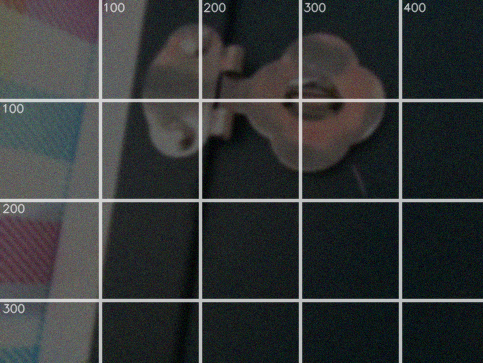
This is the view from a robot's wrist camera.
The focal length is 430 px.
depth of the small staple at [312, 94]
approximately 0.077 metres
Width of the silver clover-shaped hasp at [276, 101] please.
approximately 0.021 metres
